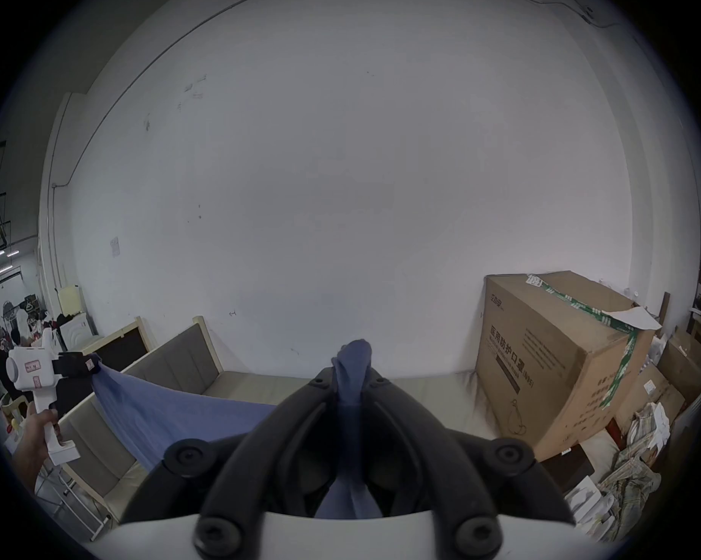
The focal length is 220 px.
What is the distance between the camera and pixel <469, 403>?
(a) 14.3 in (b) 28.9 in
(b) 28.9 in
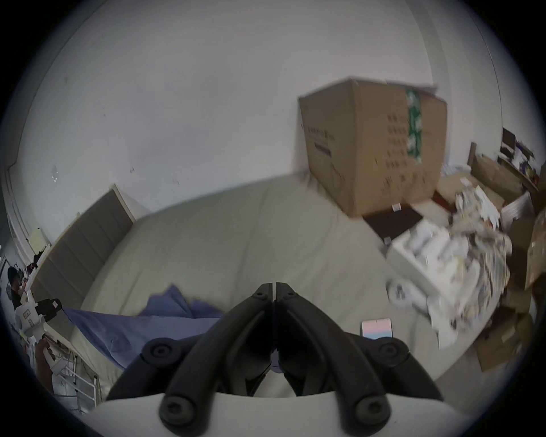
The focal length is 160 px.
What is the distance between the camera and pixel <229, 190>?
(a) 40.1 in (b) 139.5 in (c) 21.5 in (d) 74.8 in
(a) 40.1 in
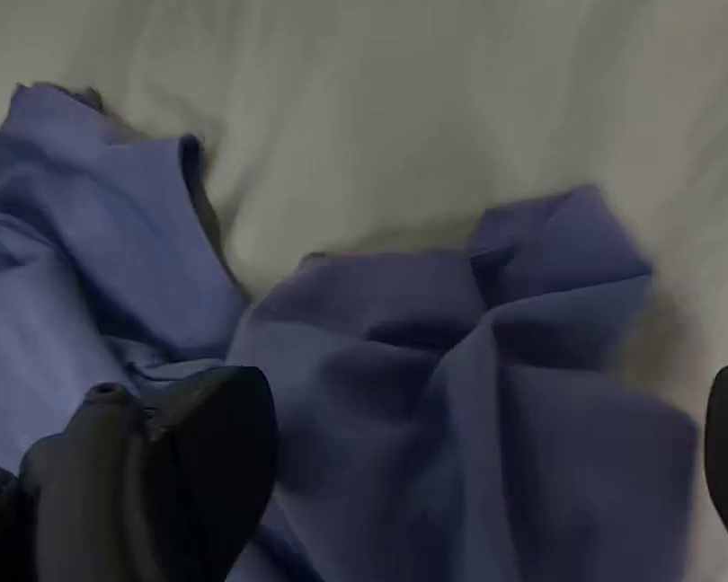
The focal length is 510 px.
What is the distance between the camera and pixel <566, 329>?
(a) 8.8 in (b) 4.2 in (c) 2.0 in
(b) 4.2 in
